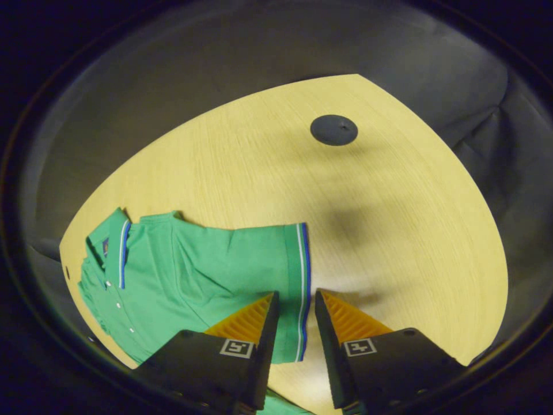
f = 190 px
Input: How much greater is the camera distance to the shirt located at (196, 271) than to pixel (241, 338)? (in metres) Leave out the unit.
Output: 0.086
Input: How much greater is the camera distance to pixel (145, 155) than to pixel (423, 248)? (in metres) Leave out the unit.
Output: 0.121
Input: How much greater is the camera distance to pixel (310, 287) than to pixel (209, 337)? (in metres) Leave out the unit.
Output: 0.074
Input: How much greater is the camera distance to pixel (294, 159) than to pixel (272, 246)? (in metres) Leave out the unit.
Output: 0.031
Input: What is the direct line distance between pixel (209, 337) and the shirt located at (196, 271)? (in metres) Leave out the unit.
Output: 0.105
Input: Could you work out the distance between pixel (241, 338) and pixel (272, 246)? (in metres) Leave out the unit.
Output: 0.091
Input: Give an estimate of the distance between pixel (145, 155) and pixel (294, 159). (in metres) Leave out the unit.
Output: 0.257
